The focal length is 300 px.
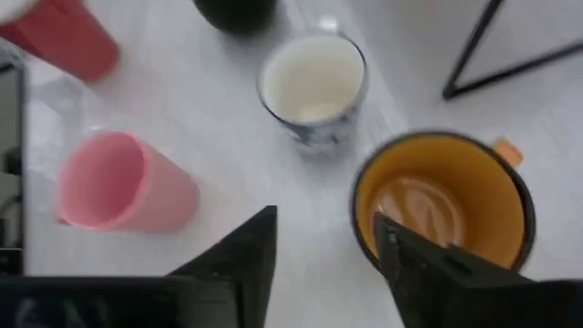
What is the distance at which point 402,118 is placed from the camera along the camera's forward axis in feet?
1.029

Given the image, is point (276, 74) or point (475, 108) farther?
point (475, 108)

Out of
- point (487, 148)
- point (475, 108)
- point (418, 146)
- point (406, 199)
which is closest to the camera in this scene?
point (487, 148)

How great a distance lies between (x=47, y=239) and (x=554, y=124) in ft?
1.862

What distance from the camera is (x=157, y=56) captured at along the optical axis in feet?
1.335

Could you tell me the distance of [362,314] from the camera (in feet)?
0.873

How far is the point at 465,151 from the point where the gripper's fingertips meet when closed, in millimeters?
153

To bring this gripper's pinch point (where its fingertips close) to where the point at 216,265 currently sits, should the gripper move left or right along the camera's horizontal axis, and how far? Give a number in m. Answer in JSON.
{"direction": "left", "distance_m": 0.027}

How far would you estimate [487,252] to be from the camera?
0.686ft

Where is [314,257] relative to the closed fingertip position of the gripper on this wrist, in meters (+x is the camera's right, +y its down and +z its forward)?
(0.011, 0.071, 0.180)

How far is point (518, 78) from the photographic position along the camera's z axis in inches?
11.90

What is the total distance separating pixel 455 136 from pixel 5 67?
2.053ft

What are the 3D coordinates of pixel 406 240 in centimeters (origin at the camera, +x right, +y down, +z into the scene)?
(3.1, 2.0, 7.9)

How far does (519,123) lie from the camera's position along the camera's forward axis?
11.38 inches

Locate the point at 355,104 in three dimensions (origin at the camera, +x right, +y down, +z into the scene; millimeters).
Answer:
(46, -45, 216)

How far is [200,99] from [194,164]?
3.37 inches

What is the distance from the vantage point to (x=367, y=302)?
26.8 centimetres

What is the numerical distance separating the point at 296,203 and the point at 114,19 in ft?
1.329

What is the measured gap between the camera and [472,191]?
23.0 centimetres

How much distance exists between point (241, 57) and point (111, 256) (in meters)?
0.282

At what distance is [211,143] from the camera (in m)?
0.349

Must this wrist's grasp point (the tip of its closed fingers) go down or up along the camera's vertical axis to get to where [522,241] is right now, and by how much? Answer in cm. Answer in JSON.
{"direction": "down", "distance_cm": 3.0}

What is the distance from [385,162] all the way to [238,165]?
0.554 ft

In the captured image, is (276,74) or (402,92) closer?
(276,74)

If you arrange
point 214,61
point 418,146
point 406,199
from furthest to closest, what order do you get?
1. point 214,61
2. point 406,199
3. point 418,146

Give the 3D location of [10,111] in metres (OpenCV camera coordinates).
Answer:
(-0.412, -0.079, 0.427)
